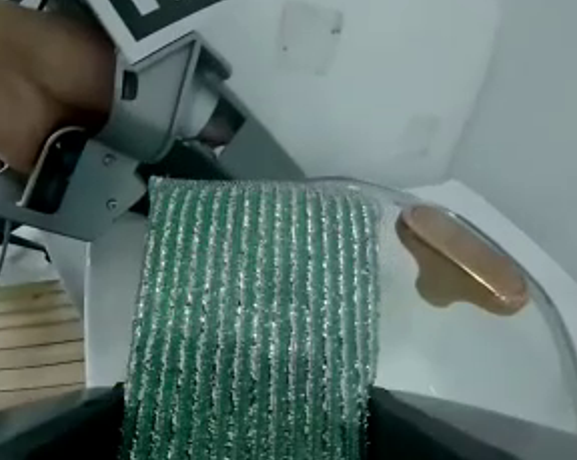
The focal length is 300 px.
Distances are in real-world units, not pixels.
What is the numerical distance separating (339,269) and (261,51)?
206 millimetres

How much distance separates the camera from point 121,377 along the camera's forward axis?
12.0 cm

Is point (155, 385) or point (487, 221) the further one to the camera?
point (487, 221)

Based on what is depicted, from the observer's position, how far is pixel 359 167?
0.344 m

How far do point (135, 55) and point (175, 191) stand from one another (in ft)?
0.195

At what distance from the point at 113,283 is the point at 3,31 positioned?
14.3 centimetres

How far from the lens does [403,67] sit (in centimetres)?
28.5

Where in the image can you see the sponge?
(251, 359)

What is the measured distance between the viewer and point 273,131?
273 mm

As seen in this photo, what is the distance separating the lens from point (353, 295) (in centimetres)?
9.2

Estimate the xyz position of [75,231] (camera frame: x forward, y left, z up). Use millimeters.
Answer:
(123, 101, 0)

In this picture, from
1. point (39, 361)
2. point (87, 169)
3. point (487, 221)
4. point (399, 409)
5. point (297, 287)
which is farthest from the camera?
point (39, 361)

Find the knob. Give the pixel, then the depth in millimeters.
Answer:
(465, 261), 136 millimeters

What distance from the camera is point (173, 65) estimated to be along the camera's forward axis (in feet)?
0.368

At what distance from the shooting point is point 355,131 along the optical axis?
0.310m

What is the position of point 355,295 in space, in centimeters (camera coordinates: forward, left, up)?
(9.2, -2.1, -2.0)

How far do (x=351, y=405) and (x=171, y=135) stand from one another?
12.2 centimetres

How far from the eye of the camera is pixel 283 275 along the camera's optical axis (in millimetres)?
91

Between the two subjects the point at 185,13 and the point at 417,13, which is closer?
the point at 185,13
